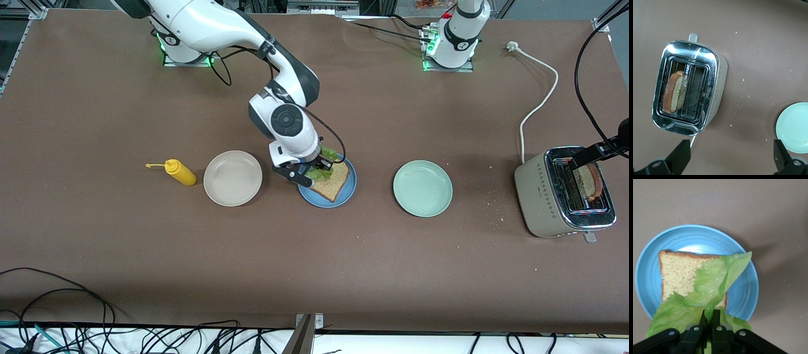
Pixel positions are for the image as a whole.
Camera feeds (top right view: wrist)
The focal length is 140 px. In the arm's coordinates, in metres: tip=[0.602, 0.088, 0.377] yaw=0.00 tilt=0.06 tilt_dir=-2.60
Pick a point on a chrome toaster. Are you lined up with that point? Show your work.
Chrome toaster: pixel (687, 89)
Where the gripper would land: (744, 93)
Offset right in the picture: about -0.144 m
Offset up in the picture: about 0.038 m
Picture right, in the arm's axes = (cos(yaw), sin(yaw)) = (cos(0.00), sin(0.00)) = (1.000, 0.000)
Picture up, in the arm's axes = (-sin(yaw), cos(yaw)) = (0.000, 1.000)
Move = offset right * picture right + offset up * picture up = -0.144 * (1.000, 0.000) + 0.038 * (0.000, 1.000) = (-0.144, 0.038) m
Goal = tip + move = (0.602, 0.088) + (-0.144, 0.038) = (0.458, 0.126) m
Distance to move = sqrt((-0.144)^2 + 0.038^2) = 0.149 m
Lined up (within 0.02 m)? 0.149 >= 0.02, so no
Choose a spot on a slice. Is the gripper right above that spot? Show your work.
Slice: pixel (675, 91)
Where the gripper would land: (744, 93)
Offset right in the picture: about -0.154 m
Offset up in the picture: about 0.039 m
Picture right, in the arm's axes = (cos(yaw), sin(yaw)) = (cos(0.00), sin(0.00)) = (1.000, 0.000)
Picture up, in the arm's axes = (-sin(yaw), cos(yaw)) = (0.000, 1.000)
Move = offset right * picture right + offset up * picture up = -0.154 * (1.000, 0.000) + 0.039 * (0.000, 1.000) = (-0.154, 0.039) m
Goal = tip + move = (0.602, 0.088) + (-0.154, 0.039) = (0.448, 0.127) m
Distance to move = sqrt((-0.154)^2 + 0.039^2) = 0.159 m
Lined up (within 0.02 m)? 0.159 >= 0.02, so no
